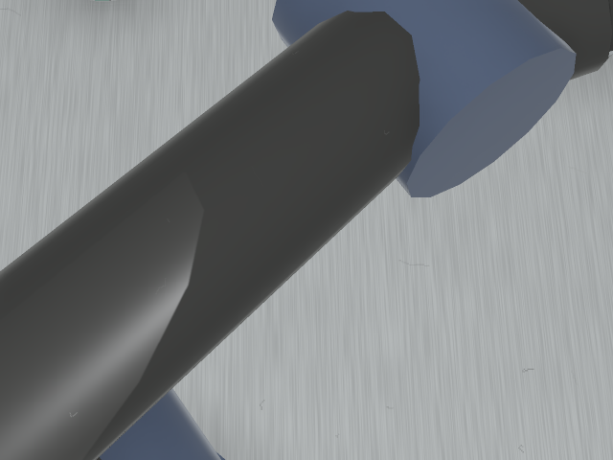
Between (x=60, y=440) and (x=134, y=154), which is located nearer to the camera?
(x=60, y=440)

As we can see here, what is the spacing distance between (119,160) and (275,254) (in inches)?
12.86

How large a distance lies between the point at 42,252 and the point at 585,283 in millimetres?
392

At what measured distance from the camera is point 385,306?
65.5 centimetres

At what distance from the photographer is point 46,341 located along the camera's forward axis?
1.104 feet

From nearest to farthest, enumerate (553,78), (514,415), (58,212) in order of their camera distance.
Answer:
(553,78)
(514,415)
(58,212)

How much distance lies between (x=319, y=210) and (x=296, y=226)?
0.039 ft

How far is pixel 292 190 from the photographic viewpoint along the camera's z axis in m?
0.388

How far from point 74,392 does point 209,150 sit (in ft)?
0.318

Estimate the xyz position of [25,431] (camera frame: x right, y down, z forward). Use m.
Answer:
(-0.082, 0.059, 0.328)

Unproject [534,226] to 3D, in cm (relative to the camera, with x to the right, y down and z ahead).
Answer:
(13.8, -0.2, 67.6)

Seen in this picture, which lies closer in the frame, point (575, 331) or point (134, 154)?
point (575, 331)

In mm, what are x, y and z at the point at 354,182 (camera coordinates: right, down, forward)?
(18, -17, 408)

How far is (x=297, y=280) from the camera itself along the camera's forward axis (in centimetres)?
66.1

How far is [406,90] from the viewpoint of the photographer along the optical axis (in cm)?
42.1

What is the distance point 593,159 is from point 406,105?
0.307 metres

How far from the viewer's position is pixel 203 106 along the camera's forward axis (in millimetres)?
707

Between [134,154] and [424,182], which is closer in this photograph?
[424,182]

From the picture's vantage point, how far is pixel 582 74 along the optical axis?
18.81 inches

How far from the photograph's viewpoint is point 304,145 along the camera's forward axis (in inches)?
15.55

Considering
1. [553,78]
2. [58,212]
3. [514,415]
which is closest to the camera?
[553,78]

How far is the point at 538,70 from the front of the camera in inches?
17.20

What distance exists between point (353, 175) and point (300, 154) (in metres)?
0.025
